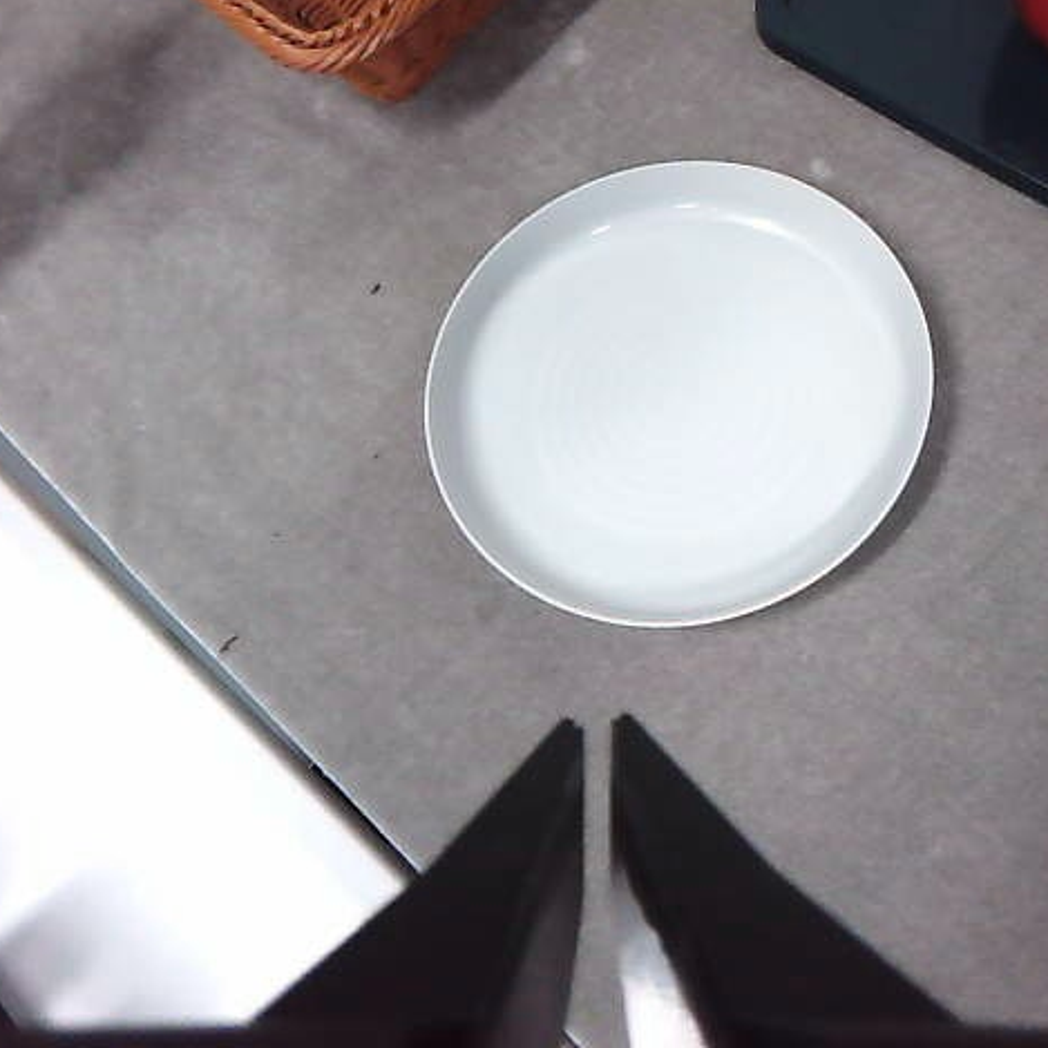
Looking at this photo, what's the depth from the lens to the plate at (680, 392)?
The range from the camera to the plate at (680, 392) is 0.381 metres.

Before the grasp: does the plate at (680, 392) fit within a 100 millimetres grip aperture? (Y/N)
N.

